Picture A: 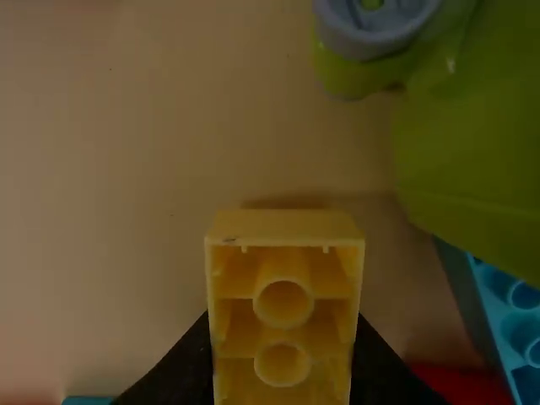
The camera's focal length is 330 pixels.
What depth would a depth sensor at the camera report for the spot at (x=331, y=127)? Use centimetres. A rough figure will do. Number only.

8

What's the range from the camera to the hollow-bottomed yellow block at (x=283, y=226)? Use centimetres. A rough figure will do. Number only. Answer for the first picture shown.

7

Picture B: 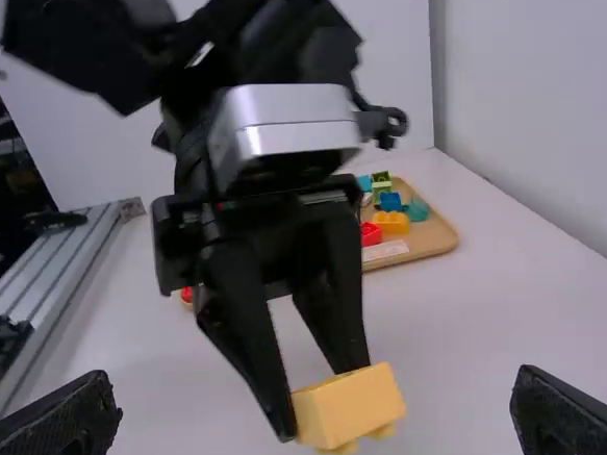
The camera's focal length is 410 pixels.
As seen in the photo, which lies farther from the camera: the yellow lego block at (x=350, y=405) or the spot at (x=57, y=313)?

spot at (x=57, y=313)

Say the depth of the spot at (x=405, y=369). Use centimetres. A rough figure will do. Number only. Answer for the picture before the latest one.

6

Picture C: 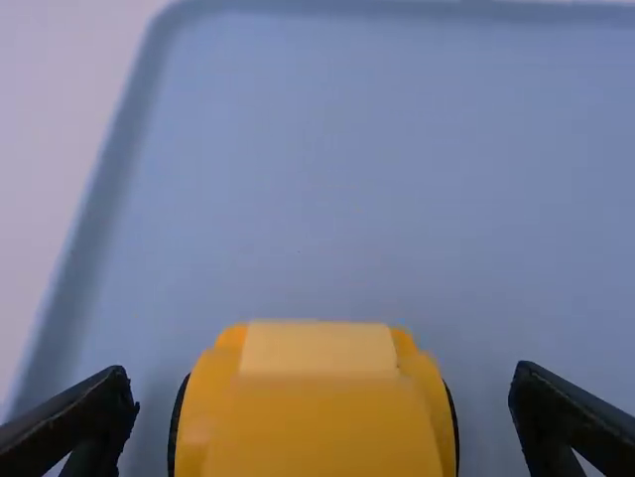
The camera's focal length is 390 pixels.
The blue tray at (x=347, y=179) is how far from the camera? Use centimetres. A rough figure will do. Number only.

15

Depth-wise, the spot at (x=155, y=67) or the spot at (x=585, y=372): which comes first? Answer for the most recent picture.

spot at (x=585, y=372)

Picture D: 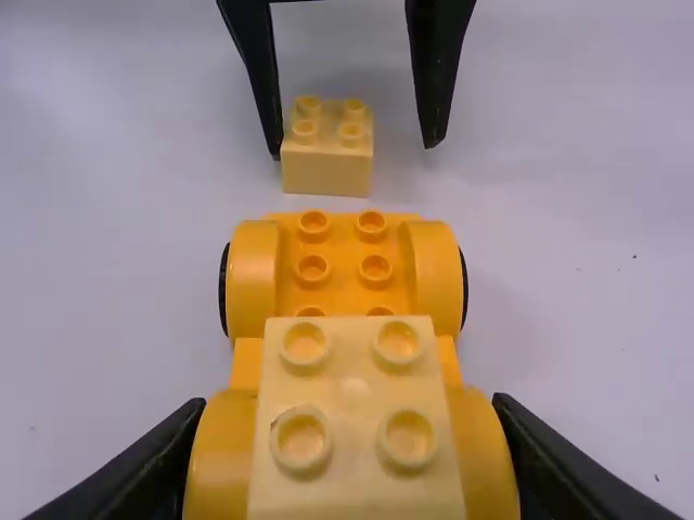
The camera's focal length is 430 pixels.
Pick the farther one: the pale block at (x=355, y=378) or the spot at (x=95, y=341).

spot at (x=95, y=341)

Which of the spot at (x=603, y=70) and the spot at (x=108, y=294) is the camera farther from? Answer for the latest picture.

spot at (x=603, y=70)

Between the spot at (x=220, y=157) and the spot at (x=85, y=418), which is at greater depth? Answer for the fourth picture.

spot at (x=220, y=157)

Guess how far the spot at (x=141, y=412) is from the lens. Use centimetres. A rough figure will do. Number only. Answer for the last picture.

11

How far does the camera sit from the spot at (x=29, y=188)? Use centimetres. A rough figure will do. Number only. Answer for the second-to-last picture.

15

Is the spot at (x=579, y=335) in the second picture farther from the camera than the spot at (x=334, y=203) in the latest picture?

Yes

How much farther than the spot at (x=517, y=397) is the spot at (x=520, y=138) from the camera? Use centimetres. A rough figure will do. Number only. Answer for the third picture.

7

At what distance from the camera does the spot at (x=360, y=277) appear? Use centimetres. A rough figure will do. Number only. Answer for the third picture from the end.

18

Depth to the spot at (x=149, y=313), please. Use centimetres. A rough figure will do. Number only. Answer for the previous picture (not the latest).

12

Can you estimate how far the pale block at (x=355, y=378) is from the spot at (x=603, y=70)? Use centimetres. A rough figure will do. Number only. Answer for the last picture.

25

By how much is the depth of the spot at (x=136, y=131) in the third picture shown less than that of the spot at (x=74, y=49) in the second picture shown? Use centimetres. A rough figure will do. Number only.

3

